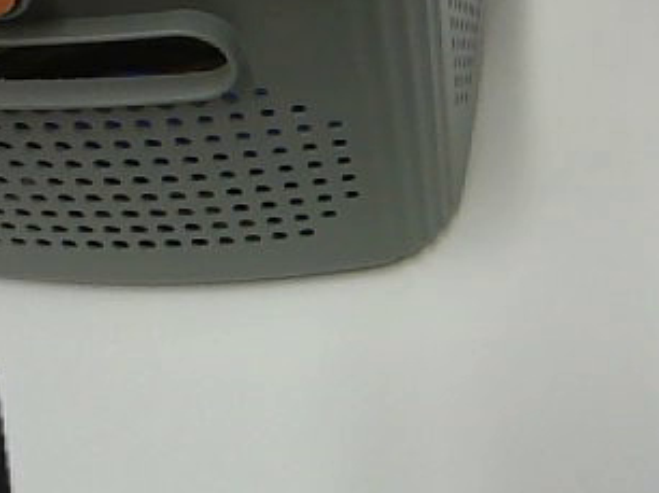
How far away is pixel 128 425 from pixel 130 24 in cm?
16.6

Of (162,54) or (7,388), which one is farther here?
(7,388)

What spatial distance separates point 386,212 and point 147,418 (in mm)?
118

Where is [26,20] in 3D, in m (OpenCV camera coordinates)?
(-0.089, -0.067, 0.322)

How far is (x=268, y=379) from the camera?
0.416m

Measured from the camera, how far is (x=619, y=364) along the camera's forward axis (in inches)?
15.47

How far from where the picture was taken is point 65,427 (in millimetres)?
421

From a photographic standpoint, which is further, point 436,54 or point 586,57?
point 586,57

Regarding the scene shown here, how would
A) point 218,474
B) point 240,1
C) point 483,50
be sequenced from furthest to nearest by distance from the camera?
point 483,50, point 218,474, point 240,1

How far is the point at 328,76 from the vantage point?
337 millimetres

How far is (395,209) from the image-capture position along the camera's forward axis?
40.2 centimetres

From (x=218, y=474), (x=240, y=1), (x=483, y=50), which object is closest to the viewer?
(x=240, y=1)

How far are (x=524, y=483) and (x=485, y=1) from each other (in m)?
0.251

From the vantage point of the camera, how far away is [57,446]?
41.7cm

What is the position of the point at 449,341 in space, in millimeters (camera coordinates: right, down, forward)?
(46, 36, 411)

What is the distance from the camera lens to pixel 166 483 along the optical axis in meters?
0.400

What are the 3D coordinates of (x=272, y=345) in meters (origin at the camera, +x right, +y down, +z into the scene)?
(-0.022, 0.038, 0.425)

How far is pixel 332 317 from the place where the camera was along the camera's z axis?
16.82 inches

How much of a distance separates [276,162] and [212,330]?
0.091 meters

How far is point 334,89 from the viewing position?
0.342 metres

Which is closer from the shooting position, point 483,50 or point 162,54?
point 162,54

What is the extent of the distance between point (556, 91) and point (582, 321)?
0.123m

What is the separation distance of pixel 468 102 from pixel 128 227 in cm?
14.7
